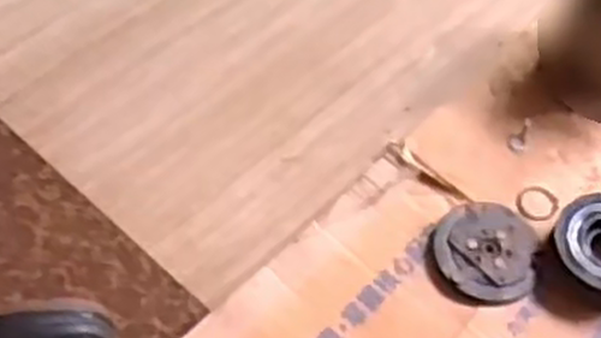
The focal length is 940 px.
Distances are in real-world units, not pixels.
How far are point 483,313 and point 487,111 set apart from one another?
24.6 centimetres

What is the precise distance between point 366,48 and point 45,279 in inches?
16.93

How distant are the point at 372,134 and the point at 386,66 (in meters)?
0.10

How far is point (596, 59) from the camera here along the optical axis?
97.6 cm

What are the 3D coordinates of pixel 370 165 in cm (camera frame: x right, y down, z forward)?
(7.0, -0.4, 93.7)

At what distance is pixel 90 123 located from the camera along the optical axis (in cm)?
100.7

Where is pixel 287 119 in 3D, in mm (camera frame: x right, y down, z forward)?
(-13, -52, 1000)

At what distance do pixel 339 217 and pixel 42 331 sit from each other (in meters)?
0.29

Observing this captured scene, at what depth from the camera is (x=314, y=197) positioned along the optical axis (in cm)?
92.9

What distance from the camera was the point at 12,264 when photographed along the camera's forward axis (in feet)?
2.95

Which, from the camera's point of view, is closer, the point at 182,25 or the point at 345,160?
the point at 345,160

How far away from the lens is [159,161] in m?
0.97

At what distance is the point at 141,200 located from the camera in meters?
0.94

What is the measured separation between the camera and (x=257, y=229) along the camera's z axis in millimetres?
912

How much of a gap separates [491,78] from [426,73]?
7.2 cm

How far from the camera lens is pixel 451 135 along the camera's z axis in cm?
96.5

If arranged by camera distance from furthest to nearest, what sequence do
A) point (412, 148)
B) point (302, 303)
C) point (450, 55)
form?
point (450, 55) → point (412, 148) → point (302, 303)

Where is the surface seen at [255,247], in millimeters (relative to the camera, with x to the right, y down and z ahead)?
(-43, 74, 896)

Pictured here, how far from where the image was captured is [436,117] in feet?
3.24

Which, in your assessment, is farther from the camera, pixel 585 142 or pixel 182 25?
pixel 182 25

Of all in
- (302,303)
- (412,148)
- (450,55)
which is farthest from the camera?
(450,55)

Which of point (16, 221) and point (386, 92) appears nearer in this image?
point (16, 221)

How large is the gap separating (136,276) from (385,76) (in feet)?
1.15
